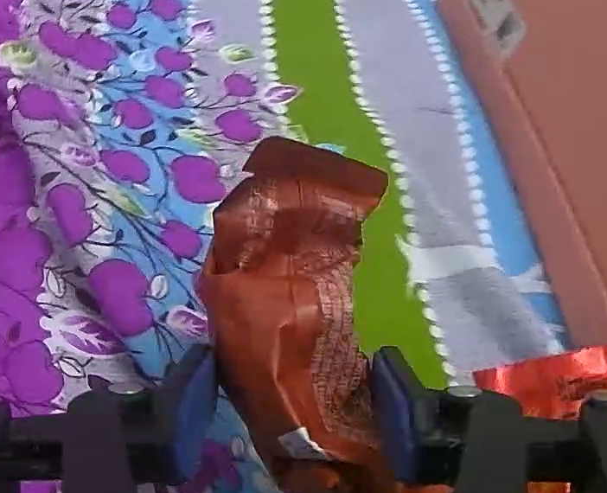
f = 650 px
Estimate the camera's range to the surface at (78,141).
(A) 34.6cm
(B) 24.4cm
B
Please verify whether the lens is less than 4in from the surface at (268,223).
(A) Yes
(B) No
B
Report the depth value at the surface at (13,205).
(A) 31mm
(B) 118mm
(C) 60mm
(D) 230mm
D
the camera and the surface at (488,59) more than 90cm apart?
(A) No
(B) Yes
A
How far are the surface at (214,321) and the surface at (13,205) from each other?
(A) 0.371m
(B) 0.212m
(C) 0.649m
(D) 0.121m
D
